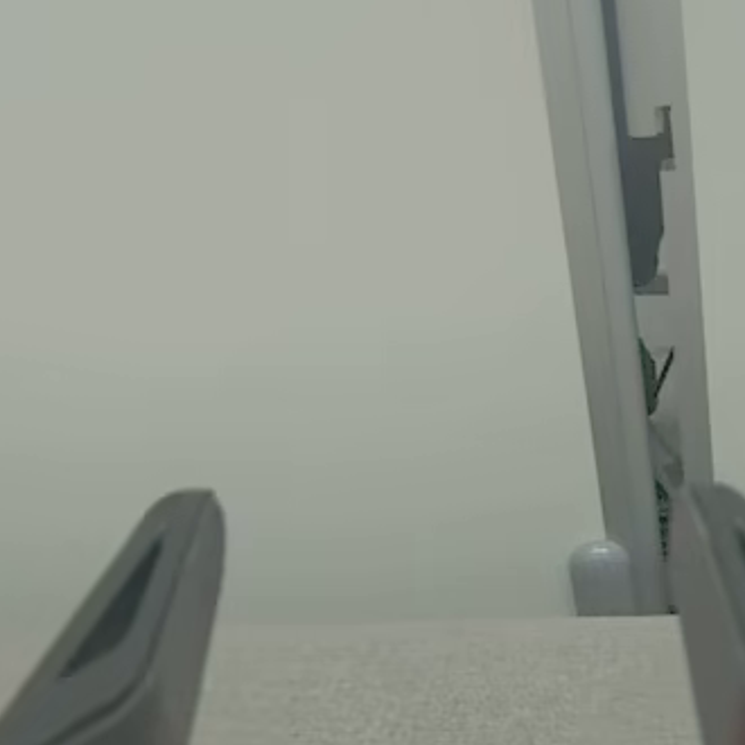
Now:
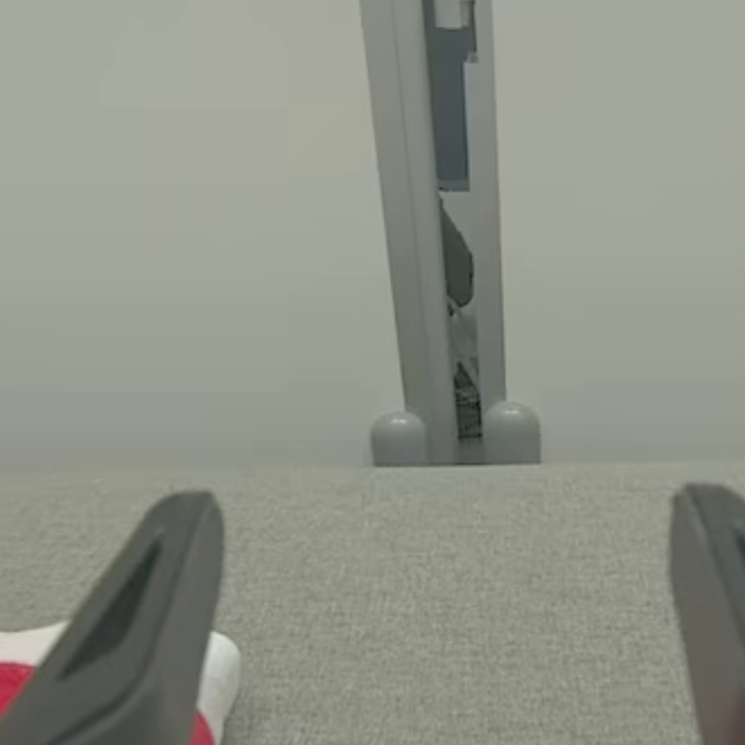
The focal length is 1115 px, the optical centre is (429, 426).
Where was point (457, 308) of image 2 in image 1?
[651, 417]
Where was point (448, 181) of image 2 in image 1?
[645, 287]
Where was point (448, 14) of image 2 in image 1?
[641, 121]
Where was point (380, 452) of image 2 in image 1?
[583, 590]
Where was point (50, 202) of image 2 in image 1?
[237, 337]
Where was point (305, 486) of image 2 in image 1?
[521, 646]
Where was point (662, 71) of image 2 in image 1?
out of view
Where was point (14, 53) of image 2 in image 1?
[200, 192]
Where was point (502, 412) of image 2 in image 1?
hidden
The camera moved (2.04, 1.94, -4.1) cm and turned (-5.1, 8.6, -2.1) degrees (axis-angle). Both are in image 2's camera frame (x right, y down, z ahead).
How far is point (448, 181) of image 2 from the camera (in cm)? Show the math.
Match in image 1: (645, 287)
Lens distortion: small
With the camera's turn undone = (645, 287) rotated by (5.1, -8.6, 2.1) degrees = (484, 193)
Shift in x = 484 − 448 = 36 px
Pixels from centre = 484 − 429 = 55 px
Depth = (focal length × move right − pixels from centre × move ahead) / shift = (1115 × 2.04 − 55 × (-4.1)) / 36 = (2274.6 − (-225.5)) / 36 = 2500.1 / 36 = 69.4 cm
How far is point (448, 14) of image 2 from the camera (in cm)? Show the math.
Match in image 1: (641, 121)
Lens distortion: small
With the camera's turn undone = (641, 121) rotated by (5.1, -8.6, 2.1) degrees = (488, 23)
Shift in x = 488 − 448 = 40 px
Pixels from centre = 488 − 429 = 59 px
Depth = (focal length × move right − pixels from centre × move ahead) / shift = (1115 × 2.04 − 59 × (-4.1)) / 40 = (2274.6 − (-241.9)) / 40 = 2516.5 / 40 = 62.9 cm
